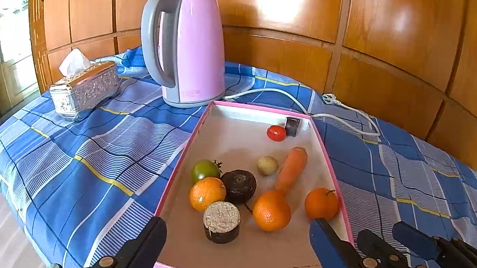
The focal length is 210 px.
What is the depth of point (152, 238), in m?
0.09
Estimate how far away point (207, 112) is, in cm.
34.1
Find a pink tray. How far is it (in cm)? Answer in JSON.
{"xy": [188, 150], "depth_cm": 26.5}
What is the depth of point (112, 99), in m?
0.45
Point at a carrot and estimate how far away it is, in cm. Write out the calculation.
Pixel: (291, 168)
Endpoints: (282, 165), (301, 174)
Apparent size = sqrt((301 - 282)**2 + (174 - 165)**2) = 21 px
Physical size ~ 2.7 cm
Depth = focal length * physical size / apparent size = 210 * 2.7 / 21 = 27.0 cm
